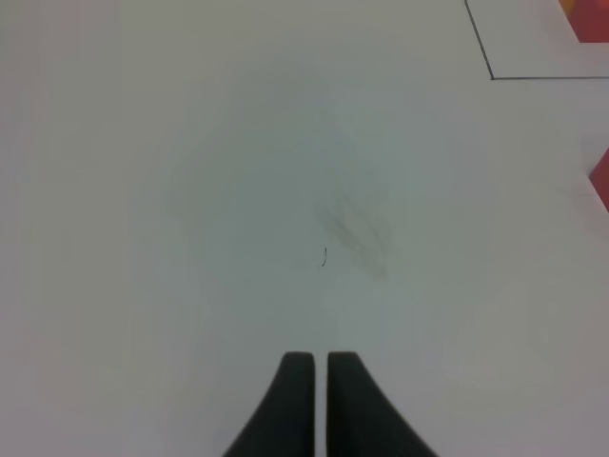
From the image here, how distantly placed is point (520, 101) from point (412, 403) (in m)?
0.278

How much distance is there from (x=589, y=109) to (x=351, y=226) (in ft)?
0.767

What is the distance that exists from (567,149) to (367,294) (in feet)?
0.684

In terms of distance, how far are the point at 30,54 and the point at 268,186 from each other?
255 mm

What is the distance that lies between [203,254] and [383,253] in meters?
0.124

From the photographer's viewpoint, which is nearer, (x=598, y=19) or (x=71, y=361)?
(x=71, y=361)

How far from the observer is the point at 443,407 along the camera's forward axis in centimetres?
34.4

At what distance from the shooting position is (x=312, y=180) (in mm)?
437

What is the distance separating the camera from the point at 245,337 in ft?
1.200

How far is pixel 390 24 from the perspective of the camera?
541 millimetres

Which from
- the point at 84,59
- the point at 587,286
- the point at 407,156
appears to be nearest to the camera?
the point at 587,286

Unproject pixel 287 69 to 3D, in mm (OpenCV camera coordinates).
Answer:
(-14, -135, 505)

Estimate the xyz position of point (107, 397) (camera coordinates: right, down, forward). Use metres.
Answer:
(-0.116, 0.101, 0.344)

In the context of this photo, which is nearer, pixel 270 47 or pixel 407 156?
pixel 407 156

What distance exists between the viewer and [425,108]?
481mm

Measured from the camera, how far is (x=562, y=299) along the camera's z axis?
38.5cm

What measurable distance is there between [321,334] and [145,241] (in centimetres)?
14.0

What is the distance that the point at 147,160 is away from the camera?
0.445m

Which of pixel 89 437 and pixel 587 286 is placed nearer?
pixel 89 437

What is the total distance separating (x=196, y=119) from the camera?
1.542 feet

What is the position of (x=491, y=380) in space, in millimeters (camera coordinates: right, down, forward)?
(114, 94, 353)

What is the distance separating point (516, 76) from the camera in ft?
1.655

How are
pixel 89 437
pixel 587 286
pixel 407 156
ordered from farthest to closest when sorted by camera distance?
pixel 407 156 → pixel 587 286 → pixel 89 437
